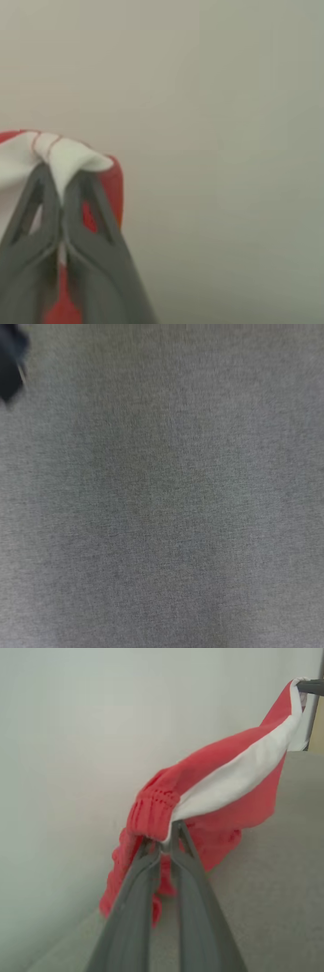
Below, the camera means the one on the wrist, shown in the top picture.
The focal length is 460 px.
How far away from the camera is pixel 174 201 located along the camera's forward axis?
0.346 m

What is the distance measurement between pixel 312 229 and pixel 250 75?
11.8 centimetres

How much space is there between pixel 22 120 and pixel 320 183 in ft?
0.698

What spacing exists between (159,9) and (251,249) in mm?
184

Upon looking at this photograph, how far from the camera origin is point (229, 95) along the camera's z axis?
30.7 centimetres

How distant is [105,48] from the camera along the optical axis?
305mm

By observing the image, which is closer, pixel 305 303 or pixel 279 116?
pixel 279 116

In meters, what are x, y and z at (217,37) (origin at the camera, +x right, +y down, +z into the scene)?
(0.034, -0.077, 0.292)

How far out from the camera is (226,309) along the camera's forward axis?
37.9cm

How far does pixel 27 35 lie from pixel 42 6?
0.023 meters

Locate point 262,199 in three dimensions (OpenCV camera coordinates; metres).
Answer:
(0.069, 0.025, 0.334)

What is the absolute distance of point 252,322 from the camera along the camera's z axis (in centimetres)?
38.0

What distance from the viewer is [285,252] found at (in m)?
0.349

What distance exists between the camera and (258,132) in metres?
0.314

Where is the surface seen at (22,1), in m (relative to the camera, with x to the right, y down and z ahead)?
(-0.093, -0.109, 0.298)

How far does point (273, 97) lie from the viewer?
304 millimetres

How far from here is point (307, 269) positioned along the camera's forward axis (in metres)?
0.351

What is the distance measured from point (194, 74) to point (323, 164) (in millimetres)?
102

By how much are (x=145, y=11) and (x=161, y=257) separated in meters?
0.187
